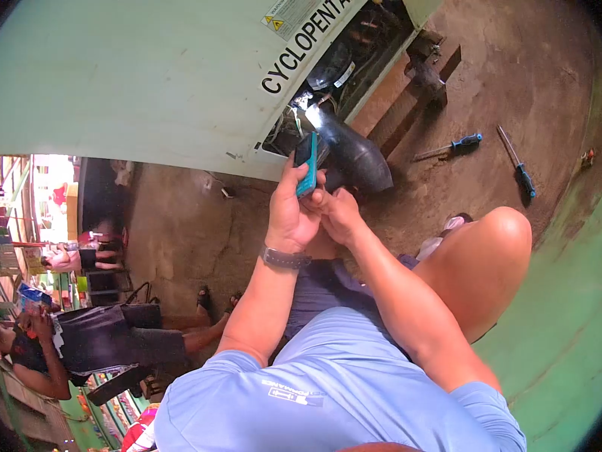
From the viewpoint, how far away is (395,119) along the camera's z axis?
1.393 feet

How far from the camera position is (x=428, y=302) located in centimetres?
29.9

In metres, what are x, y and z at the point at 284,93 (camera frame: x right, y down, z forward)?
(-0.025, -0.202, 0.313)

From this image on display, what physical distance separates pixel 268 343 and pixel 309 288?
0.702 ft

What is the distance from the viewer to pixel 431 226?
676mm

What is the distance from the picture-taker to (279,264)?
0.34 metres

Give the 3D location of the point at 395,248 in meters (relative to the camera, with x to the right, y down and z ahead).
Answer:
(0.326, 0.078, 0.755)

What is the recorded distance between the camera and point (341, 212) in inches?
15.96

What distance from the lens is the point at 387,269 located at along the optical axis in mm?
349

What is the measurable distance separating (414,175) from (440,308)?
20.85 inches

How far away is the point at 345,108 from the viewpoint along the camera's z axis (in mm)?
470

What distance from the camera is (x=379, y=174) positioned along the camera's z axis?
0.39 m

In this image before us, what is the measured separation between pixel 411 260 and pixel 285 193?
41.0cm

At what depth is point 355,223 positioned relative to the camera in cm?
39.8

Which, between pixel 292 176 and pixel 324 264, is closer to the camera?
pixel 292 176

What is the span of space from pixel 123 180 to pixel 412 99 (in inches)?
140.68

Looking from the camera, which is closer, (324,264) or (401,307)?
(401,307)

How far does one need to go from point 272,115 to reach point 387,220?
582 mm

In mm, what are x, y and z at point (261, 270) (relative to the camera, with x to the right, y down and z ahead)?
(-60, 68, 347)

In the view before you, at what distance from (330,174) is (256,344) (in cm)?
34.4
